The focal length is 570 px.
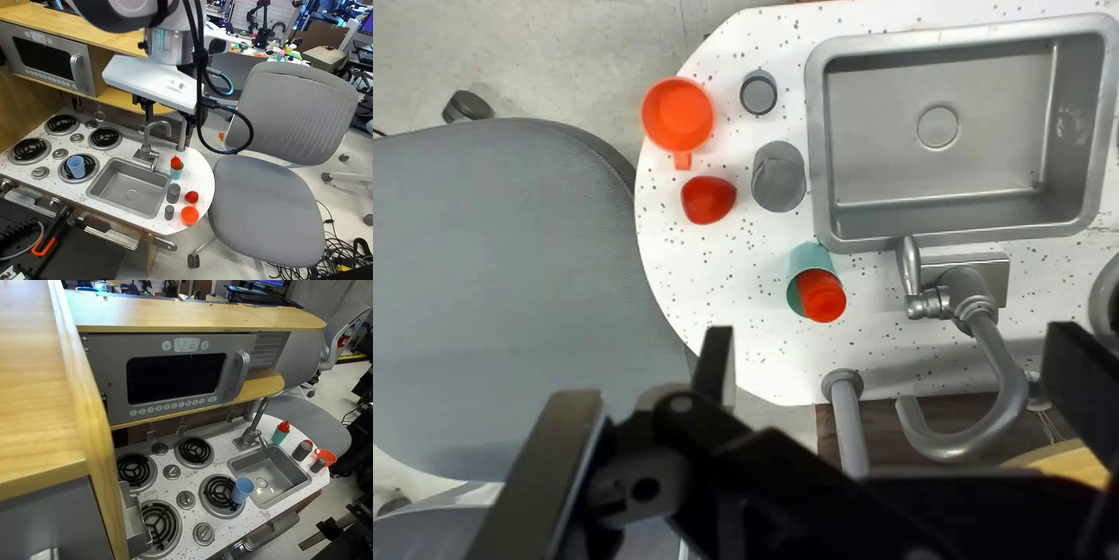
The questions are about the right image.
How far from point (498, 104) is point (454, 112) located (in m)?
0.074

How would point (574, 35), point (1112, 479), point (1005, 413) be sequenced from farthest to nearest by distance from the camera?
point (574, 35) > point (1005, 413) > point (1112, 479)

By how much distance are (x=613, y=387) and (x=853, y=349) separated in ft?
1.055

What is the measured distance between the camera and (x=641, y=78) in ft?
3.348

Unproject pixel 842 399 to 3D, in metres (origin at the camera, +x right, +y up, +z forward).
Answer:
(0.093, -0.114, 0.541)

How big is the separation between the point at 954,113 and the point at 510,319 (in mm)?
534

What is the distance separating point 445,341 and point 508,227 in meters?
0.181

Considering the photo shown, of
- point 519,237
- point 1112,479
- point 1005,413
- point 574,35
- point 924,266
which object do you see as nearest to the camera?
point 1112,479

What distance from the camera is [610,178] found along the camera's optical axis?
0.607 meters

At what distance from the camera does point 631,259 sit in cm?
63.5

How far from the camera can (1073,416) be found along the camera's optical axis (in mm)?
137

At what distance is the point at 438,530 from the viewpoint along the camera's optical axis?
0.760m

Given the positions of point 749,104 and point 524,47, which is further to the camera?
point 524,47

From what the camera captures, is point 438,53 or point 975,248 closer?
point 975,248

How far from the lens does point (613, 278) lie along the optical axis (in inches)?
25.51

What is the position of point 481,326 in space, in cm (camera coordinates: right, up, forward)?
(-30.7, -5.5, 69.8)

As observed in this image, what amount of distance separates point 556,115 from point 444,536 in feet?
2.271

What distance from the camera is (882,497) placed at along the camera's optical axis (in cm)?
8.0

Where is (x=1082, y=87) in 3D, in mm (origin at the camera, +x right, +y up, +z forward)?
(279, 161, 453)

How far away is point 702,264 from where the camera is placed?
53.6 cm

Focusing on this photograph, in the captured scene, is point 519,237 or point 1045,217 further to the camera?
point 519,237

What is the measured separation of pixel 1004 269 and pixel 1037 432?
142 millimetres

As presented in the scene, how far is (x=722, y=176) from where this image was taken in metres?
0.501
